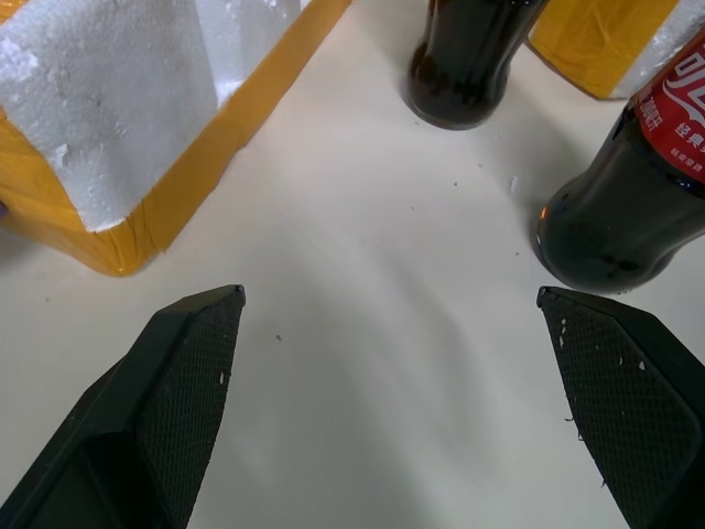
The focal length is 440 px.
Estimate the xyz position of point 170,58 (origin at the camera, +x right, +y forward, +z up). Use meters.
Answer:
(-0.068, 0.161, 0.078)

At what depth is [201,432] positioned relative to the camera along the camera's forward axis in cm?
7.6

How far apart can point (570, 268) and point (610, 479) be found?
0.138 metres

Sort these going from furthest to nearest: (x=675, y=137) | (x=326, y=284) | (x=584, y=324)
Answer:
1. (x=326, y=284)
2. (x=675, y=137)
3. (x=584, y=324)

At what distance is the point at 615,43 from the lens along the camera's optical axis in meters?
0.236

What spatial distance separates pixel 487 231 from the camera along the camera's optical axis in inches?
8.41

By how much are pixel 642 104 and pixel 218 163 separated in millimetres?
177

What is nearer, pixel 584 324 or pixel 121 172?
pixel 584 324

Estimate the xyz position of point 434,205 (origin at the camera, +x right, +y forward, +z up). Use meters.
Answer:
(0.042, 0.218, 0.030)

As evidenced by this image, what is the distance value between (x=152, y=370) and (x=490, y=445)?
0.142 meters

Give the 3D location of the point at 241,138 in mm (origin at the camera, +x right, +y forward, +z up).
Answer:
(-56, 222, 65)

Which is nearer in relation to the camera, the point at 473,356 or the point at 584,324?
the point at 584,324

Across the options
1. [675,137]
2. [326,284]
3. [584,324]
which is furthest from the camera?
[326,284]

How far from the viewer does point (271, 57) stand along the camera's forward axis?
222 mm

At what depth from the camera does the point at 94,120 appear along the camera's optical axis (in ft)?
0.460

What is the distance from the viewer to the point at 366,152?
23.1cm

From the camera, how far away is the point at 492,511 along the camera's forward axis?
155 millimetres

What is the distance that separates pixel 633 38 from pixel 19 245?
1.053 feet

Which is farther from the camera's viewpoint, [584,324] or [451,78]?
[451,78]

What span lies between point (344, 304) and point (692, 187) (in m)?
0.131

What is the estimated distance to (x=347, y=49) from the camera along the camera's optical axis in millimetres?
269

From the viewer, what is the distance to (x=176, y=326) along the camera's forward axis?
7.4 centimetres

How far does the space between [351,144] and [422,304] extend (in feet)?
0.317
